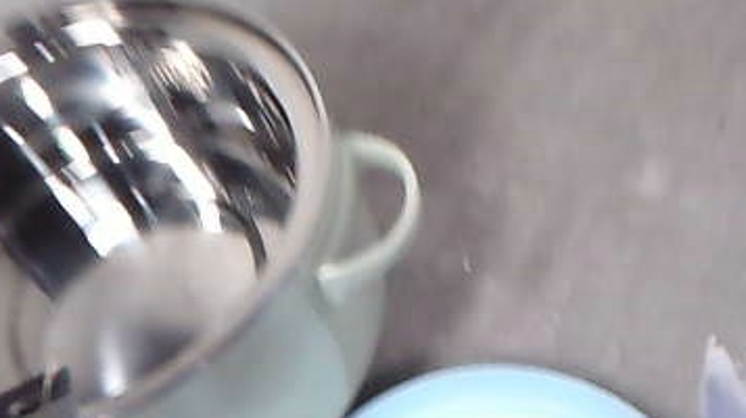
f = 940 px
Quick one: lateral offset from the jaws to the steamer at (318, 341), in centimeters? left: 3.1
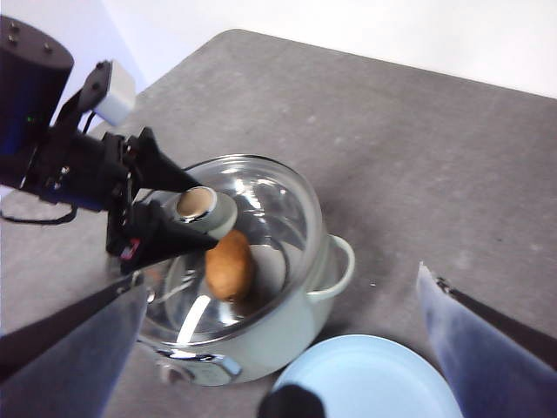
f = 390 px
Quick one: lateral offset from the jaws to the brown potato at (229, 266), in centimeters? left: 6.1
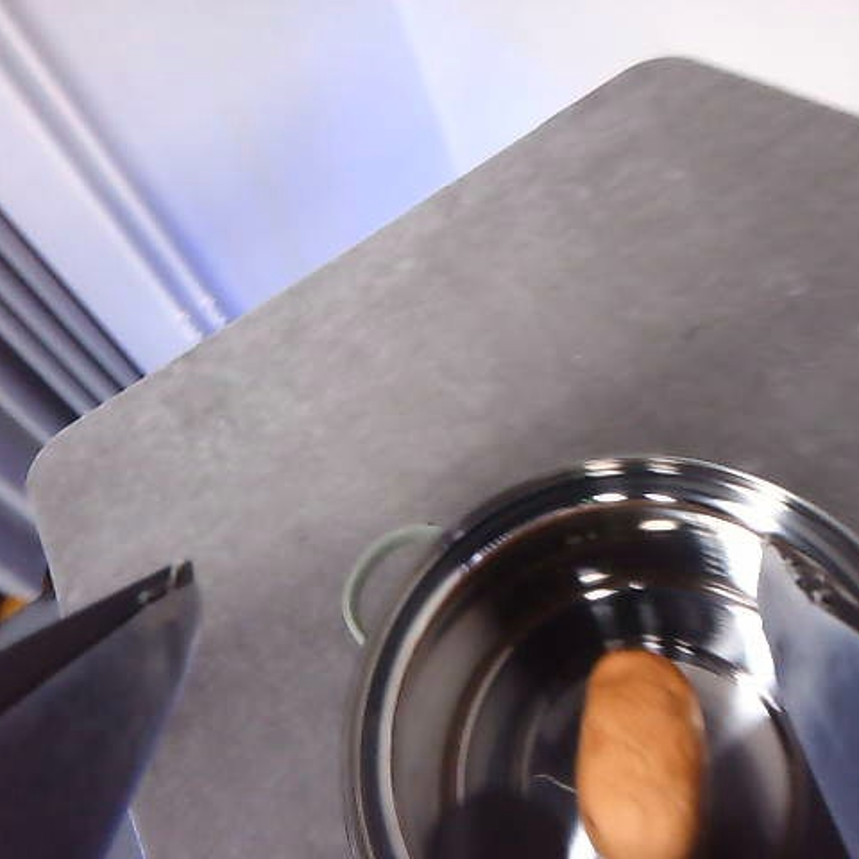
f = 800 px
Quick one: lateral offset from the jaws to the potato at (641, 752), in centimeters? right: 6.5
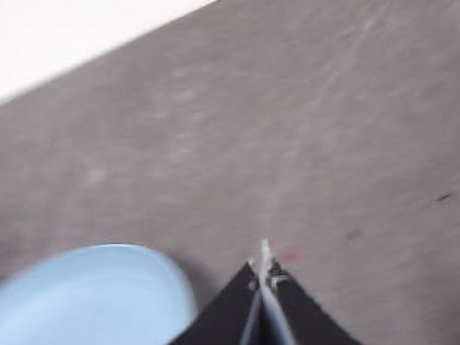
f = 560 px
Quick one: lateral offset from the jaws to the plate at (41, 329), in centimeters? left: 13.3
